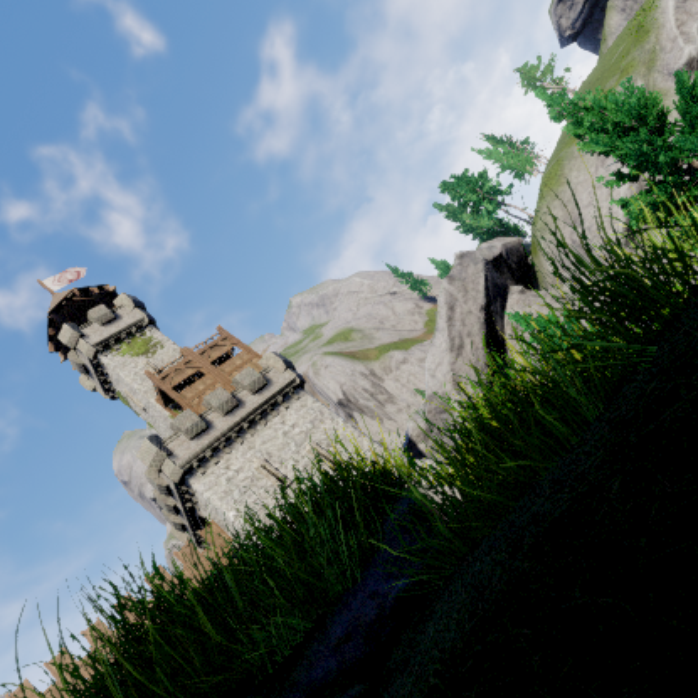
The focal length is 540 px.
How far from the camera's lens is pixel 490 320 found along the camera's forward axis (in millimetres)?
41932

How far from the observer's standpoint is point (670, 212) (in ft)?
44.9

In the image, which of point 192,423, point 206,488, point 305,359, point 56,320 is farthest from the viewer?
point 305,359

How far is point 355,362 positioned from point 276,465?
121 ft

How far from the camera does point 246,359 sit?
39229 mm

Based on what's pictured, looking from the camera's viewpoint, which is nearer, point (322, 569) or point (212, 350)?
point (322, 569)

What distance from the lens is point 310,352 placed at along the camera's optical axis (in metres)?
79.0

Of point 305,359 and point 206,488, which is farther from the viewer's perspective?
point 305,359

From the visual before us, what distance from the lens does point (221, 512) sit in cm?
3046

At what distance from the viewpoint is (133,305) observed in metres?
45.4

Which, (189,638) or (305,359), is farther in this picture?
(305,359)

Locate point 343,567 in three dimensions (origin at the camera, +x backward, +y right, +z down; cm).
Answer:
(-285, -3, 121)

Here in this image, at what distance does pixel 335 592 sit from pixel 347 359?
6655 cm

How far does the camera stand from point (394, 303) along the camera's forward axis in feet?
260

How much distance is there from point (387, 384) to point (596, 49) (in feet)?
198

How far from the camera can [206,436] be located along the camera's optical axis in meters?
33.2

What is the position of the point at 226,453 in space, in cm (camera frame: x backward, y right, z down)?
(-3292, -760, 656)

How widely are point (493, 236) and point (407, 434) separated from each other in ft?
119

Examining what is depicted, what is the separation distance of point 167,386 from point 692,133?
32006 millimetres

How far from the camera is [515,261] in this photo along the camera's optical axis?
151 feet

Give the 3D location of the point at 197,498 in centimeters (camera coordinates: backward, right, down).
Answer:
(-3235, -929, 926)

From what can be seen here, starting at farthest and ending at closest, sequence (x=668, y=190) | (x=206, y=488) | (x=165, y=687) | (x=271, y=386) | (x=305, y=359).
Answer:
1. (x=305, y=359)
2. (x=271, y=386)
3. (x=206, y=488)
4. (x=668, y=190)
5. (x=165, y=687)

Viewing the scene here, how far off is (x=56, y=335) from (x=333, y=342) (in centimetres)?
3819
